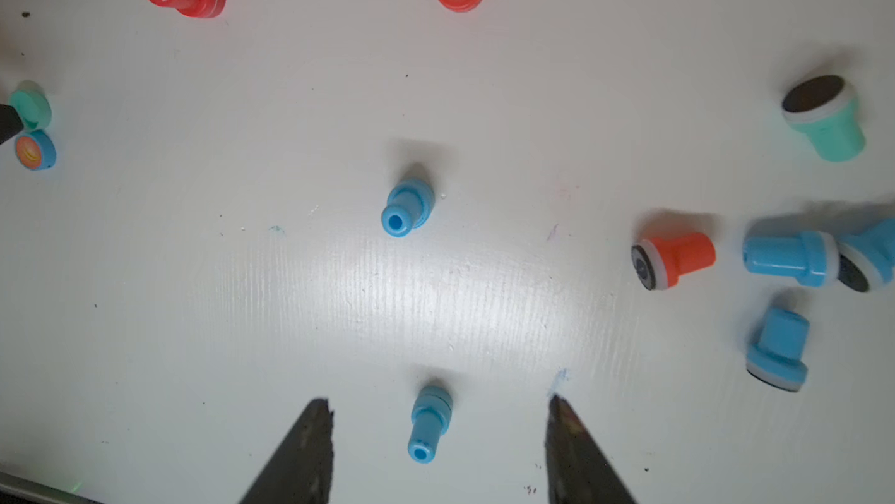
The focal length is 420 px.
finger-to-small blue plastic stamp at column 409, row 201 gap (cm):
15
gripper approach offset of the blue cap at column 776, row 364 (cm):
10
lateral correction for the blue cap at column 776, row 364 (cm):
right by 17
